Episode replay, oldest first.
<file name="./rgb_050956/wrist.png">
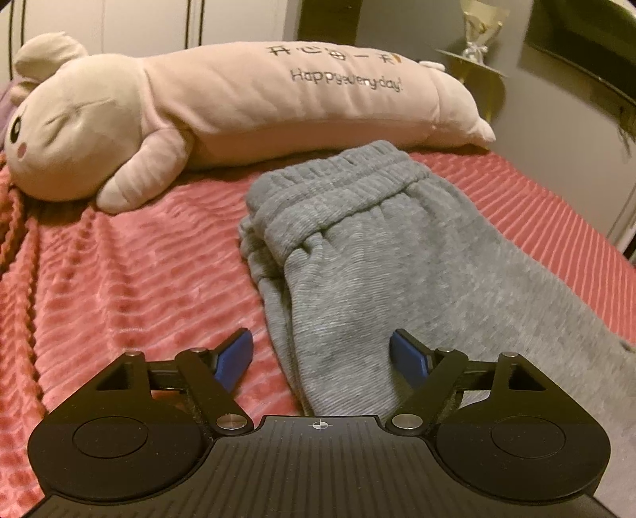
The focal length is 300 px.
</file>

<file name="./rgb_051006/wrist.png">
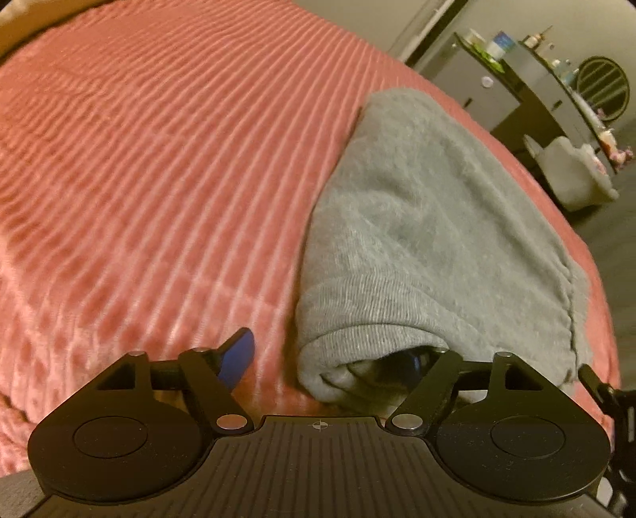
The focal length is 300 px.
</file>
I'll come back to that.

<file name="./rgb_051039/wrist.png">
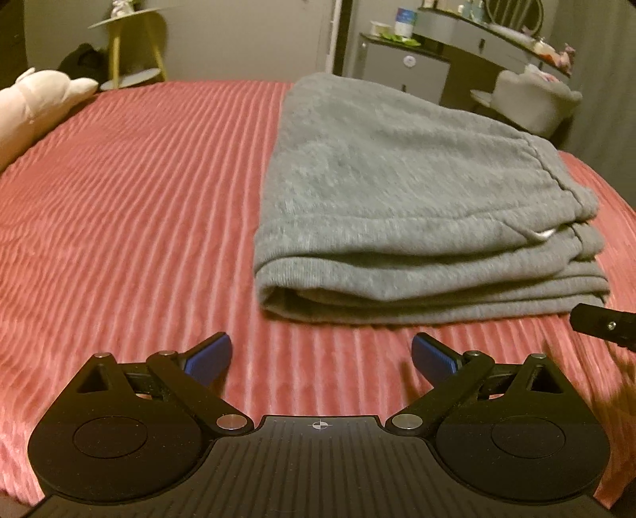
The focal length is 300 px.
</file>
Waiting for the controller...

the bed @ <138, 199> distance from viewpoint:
24.4 centimetres
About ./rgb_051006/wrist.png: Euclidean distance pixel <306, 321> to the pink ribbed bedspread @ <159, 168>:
11.5 centimetres
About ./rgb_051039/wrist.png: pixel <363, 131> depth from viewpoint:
26.4 centimetres
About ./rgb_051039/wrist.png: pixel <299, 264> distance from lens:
16.2 centimetres
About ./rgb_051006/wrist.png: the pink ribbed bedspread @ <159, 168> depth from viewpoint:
14.2 centimetres
